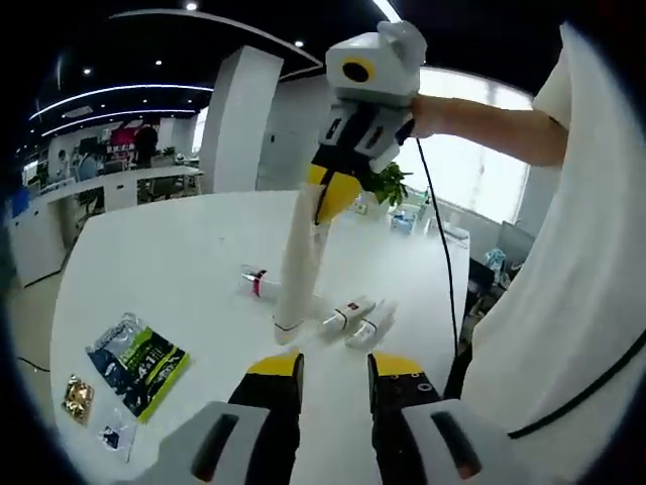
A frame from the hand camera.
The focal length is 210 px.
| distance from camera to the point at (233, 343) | 0.250 meters |
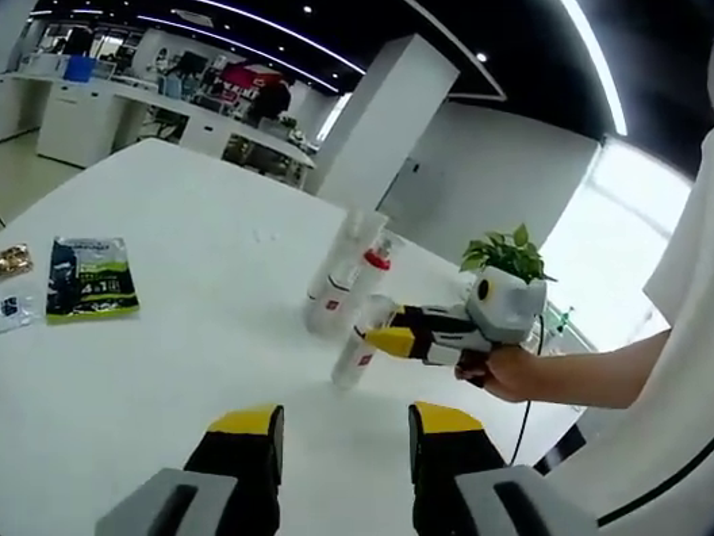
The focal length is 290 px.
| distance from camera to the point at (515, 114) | 2.656 meters |
